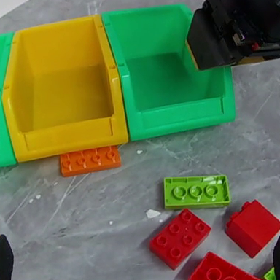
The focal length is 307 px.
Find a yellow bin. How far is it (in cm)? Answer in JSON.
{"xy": [68, 139], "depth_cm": 30.0}
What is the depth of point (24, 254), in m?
0.249
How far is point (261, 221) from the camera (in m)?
0.240
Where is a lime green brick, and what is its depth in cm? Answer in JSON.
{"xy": [196, 191], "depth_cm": 29.0}
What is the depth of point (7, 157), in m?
0.291
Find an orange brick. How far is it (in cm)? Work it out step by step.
Position in the image: (91, 159)
Edges: (59, 166), (119, 155)
Size in pixels = √((119 - 59)² + (166 - 155)²) = 61 px
Actual size ≈ 6.6 cm
Distance = focal length × actual size / size in pixels = 307 × 6.6 / 61 = 33.2 cm
